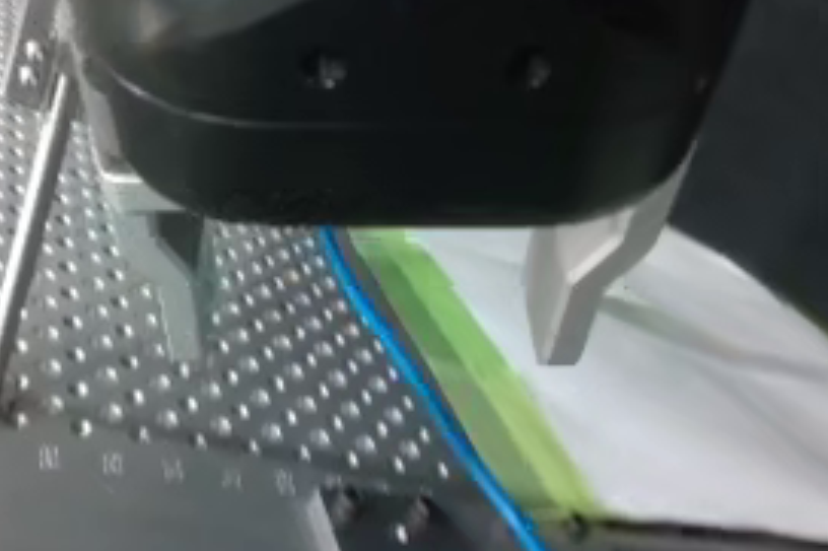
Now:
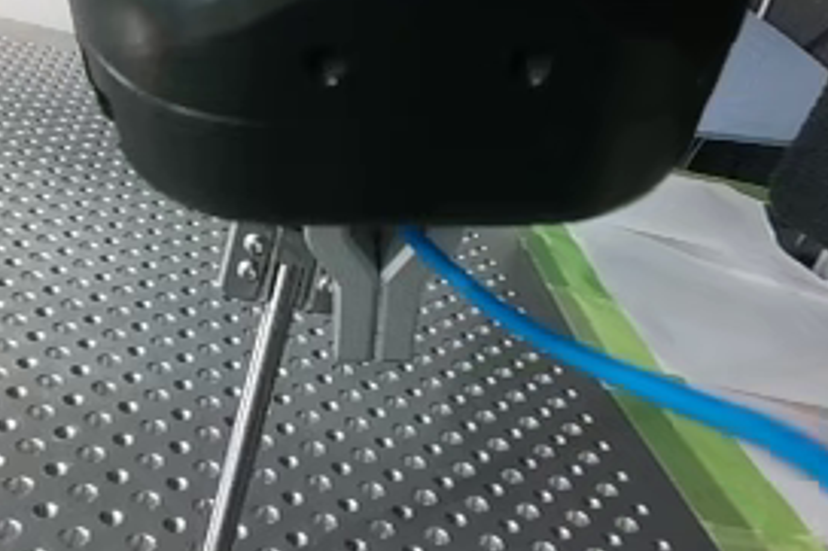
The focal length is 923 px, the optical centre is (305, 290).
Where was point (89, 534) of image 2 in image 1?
out of view
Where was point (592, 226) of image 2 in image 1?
hidden
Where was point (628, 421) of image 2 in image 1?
[376, 281]
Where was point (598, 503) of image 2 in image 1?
[342, 341]
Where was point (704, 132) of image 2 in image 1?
hidden
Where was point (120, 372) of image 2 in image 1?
out of view
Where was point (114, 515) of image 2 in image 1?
out of view
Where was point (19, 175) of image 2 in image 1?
out of view
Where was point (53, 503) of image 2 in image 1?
out of view
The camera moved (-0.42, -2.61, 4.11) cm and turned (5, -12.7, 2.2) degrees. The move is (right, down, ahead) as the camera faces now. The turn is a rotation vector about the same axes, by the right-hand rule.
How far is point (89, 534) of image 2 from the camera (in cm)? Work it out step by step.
Same point in image 1: out of view, so can't triangulate
Depth by eye ~ 28.3 cm
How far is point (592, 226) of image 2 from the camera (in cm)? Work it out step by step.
Same point in image 1: hidden, so can't triangulate
Depth by eye ~ 67.7 cm
